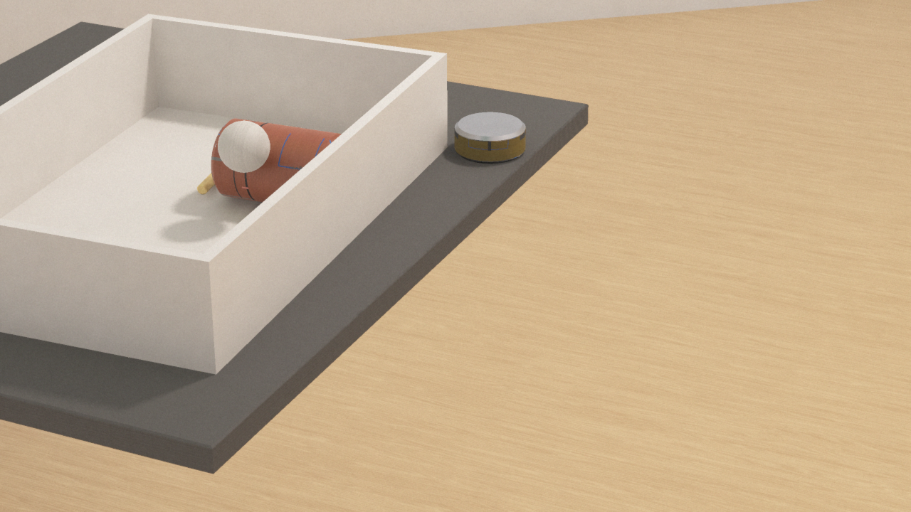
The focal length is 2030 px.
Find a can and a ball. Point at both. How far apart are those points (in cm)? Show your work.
Can: pixel (490, 137), depth ~ 238.0 cm
Ball: pixel (243, 146), depth ~ 218.4 cm
Gap across the image ~ 27.0 cm
Depth gap = 238.0 - 218.4 = 19.6 cm
Total distance = sqrt(gap across the image**2 + depth gap**2) = sqrt(27.0**2 + 19.6**2) = 33.4 cm
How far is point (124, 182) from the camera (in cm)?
234.4
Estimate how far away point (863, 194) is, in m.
4.37
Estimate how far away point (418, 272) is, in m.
2.17
